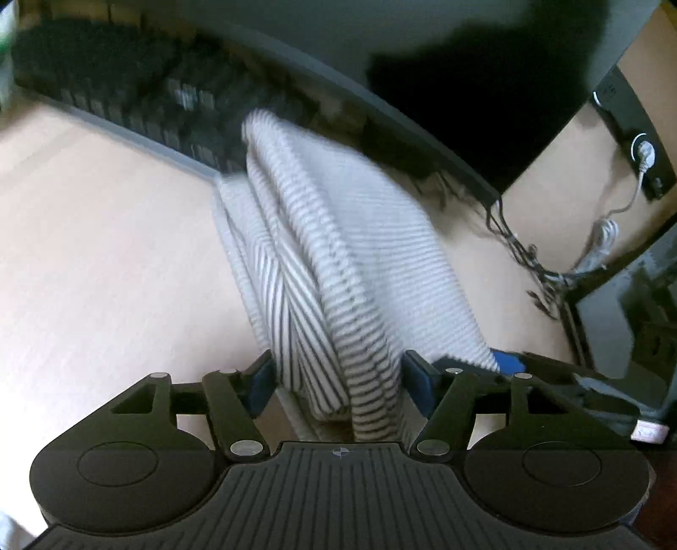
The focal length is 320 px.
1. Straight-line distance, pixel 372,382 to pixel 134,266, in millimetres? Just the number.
155
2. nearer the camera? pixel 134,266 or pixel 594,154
pixel 134,266
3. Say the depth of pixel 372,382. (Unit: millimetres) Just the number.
126
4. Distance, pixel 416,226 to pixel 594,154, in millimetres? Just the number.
441
